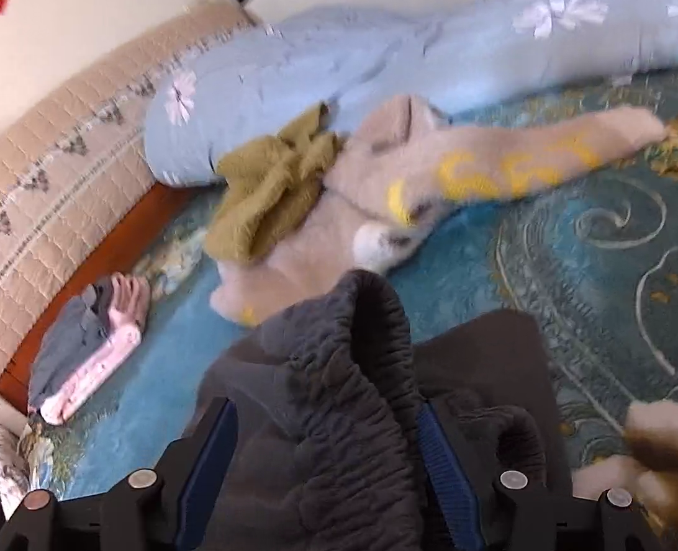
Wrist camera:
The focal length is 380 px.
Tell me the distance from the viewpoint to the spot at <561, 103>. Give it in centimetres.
about 37.6 cm
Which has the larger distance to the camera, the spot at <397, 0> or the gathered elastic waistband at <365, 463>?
the spot at <397, 0>
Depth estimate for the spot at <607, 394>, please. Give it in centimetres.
about 15.5 cm
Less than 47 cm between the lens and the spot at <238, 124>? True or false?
false
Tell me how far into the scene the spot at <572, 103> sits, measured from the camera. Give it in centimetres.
about 36.5 cm
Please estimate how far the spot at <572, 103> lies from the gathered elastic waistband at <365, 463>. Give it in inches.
about 18.2 in
